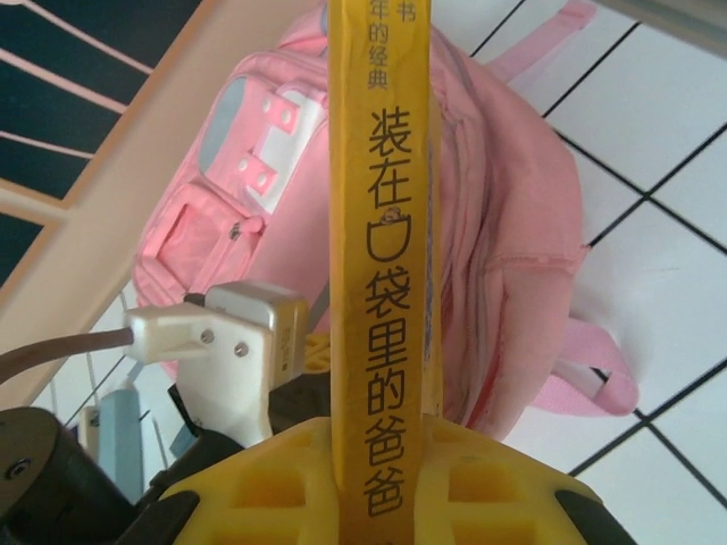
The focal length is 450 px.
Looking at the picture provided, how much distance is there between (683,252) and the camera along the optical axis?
27.2cm

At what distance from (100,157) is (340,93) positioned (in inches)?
22.94

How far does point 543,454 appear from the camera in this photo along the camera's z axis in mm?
284

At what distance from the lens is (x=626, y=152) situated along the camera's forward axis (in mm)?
305

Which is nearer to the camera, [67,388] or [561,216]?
[561,216]

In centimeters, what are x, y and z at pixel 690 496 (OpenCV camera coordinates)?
(17.6, 11.8, 24.0)

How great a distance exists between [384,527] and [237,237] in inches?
13.84

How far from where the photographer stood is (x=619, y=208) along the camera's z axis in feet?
0.977

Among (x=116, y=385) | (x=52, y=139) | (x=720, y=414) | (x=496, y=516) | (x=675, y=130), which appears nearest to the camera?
(x=496, y=516)

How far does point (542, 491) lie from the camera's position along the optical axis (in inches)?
2.42

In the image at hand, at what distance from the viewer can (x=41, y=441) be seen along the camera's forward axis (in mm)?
137

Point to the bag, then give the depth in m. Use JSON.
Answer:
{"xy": [506, 217], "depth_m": 0.275}

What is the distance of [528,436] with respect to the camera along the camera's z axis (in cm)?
29.1

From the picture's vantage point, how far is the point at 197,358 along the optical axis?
0.637ft

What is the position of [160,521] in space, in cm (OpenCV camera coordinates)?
(-2.6, 3.1, 5.7)

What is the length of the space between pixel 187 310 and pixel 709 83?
0.344m

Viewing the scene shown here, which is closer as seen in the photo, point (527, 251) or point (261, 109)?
point (527, 251)

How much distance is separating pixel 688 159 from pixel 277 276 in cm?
29.6
